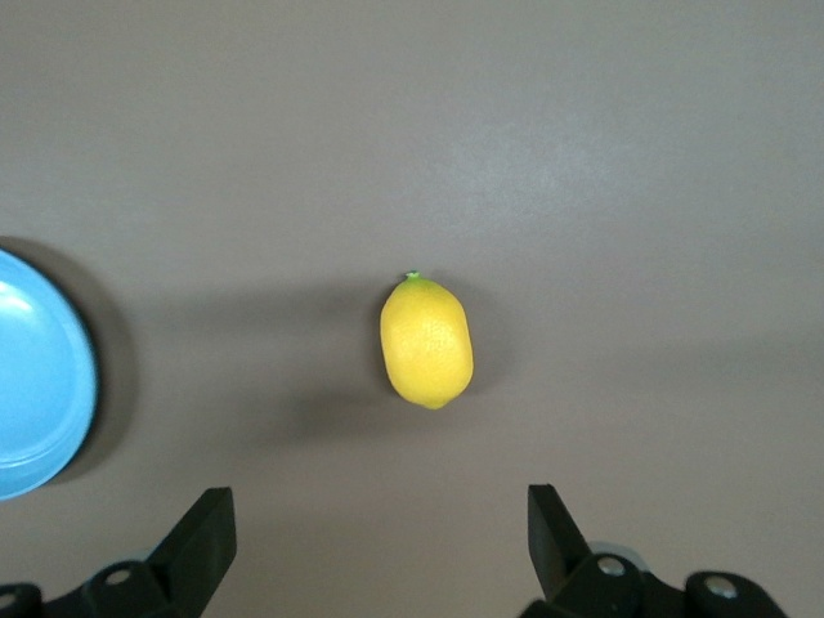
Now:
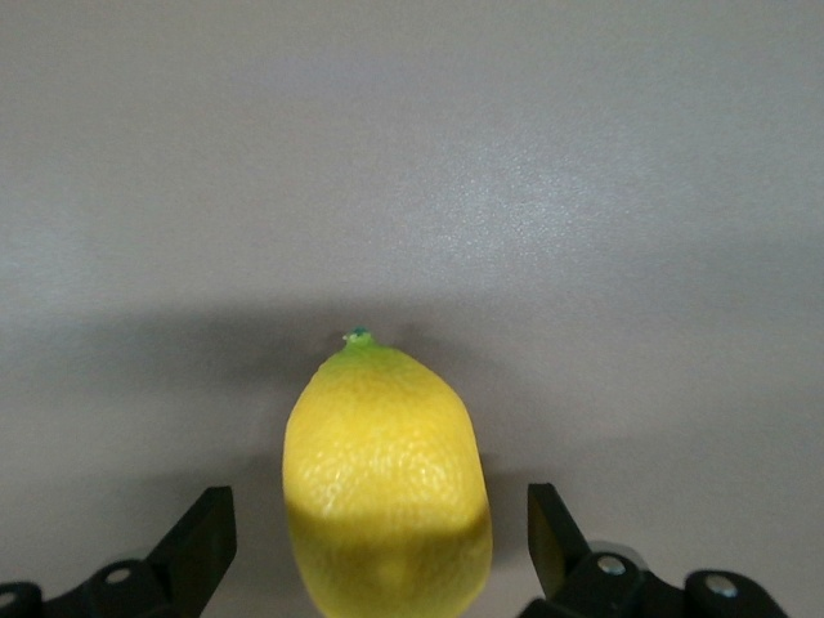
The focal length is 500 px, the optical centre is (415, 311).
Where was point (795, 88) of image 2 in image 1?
[636, 150]
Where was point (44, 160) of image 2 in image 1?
[257, 185]
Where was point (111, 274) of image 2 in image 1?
[289, 242]
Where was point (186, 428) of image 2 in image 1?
[325, 320]
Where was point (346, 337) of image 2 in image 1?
[408, 274]
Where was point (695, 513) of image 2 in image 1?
[582, 368]
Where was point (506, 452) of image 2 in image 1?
[485, 334]
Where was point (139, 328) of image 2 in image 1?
[303, 270]
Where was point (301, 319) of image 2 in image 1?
[384, 266]
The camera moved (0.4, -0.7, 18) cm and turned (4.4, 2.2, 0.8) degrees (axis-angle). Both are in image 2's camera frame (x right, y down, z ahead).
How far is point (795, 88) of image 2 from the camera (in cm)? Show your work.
Match in image 1: (636, 150)
Lens distortion: small
Without the rotation = (636, 150) rotated by (-4.4, -2.2, -0.8) degrees = (607, 191)
Parallax in x = 607 − 795 = -188 px
Pixels from centre = 607 − 415 = 192 px
Depth = (focal length × move right − pixels from centre × move ahead) / parallax = (500 × 0.4 − 192 × 18) / (-188) = (200 − 3456) / (-188) = -3256 / (-188) = 17.3 cm
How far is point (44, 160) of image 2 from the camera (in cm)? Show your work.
Match in image 1: (257, 185)
Lens distortion: small
Without the rotation = (257, 185) rotated by (-4.4, -2.2, -0.8) degrees = (237, 226)
Parallax in x = 237 − 44 = 193 px
Pixels from centre = 237 − 415 = -178 px
Depth = (focal length × move right − pixels from centre × move ahead) / parallax = (500 × 0.4 − (-178) × 18) / 193 = (200 − (-3204)) / 193 = 3404 / 193 = 17.6 cm
